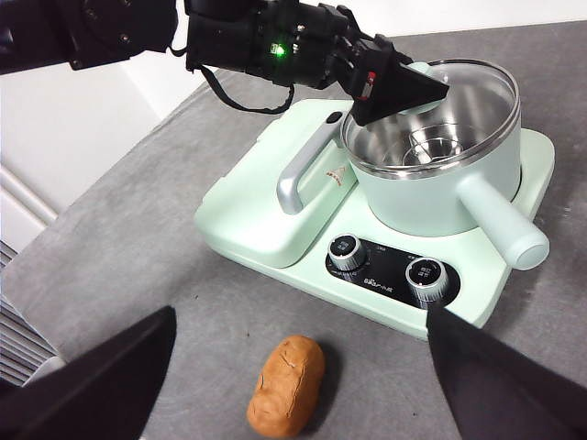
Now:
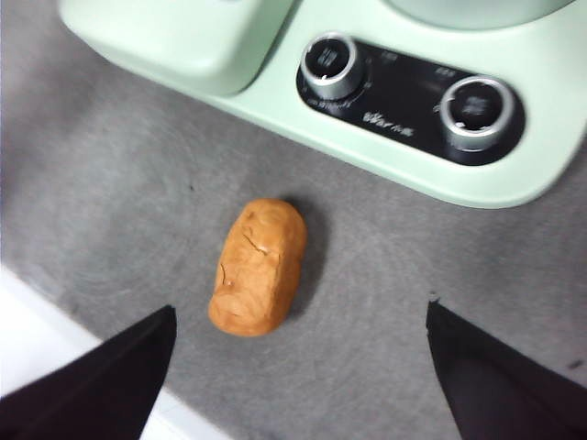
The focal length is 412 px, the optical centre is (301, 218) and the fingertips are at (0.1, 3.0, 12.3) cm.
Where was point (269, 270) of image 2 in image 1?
[294, 379]
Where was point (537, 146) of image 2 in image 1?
[467, 297]
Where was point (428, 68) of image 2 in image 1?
[402, 254]
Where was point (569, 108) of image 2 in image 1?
[485, 277]
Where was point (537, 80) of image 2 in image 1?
[465, 263]
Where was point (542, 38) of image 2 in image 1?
[464, 243]
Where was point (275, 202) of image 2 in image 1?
[305, 337]
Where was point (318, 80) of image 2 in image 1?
[337, 257]
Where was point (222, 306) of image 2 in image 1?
[257, 406]
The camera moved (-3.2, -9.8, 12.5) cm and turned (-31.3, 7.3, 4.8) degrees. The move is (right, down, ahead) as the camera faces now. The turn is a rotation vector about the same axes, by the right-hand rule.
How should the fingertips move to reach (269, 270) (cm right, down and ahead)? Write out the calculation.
Match in image 1: (294, 379)
Lens distortion: small
Without the rotation = (294, 379) rotated by (31.3, -7.3, -4.8) degrees = (245, 148)
Shift in y = 148 - 270 = -122 px
Pixels from centre = 148 - 218 = -70 px
Depth = (focal length · move down - pixels from centre · move ahead) / shift = (412 · (-9.8) - (-70) · 12.5) / (-122) = (-4037.6 - (-875)) / (-122) = -3162.6 / (-122) = 25.9 cm
Right of the camera = (x - centre x) · depth / focal length = (269 - 301) · 25.9 / 412 = -2.0 cm
Down from the camera = (y - centre y) · depth / focal length = (270 - 218) · 25.9 / 412 = 3.3 cm
Offset = (right, down, depth) - fingertips = (-2.0, 3.3, 25.9) - (0.1, 3.0, 12.3) = (-2.1, 0.3, 13.6) cm
Between the fingers? no
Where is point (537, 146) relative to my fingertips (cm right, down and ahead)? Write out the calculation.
Match in image 1: (467, 297)
Lens distortion: small
Without the rotation = (467, 297) rotated by (31.3, -7.3, -4.8) degrees = (411, 53)
Shift in x = 411 - 537 = -126 px
Pixels from centre = 411 - 301 = 110 px
Depth = (focal length · move right - pixels from centre · move ahead) / shift = (412 · (-3.2) - 110 · 12.5) / (-126) = (-1318.4 - 1375) / (-126) = -2693.4 / (-126) = 21.4 cm
Right of the camera ≈ 12.1 cm
Down from the camera ≈ -3.7 cm
Offset = (right, down, depth) - fingertips = (12.1, -3.7, 21.4) - (0.1, 3.0, 12.3) = (12.0, -6.7, 9.1) cm
Between the fingers? no
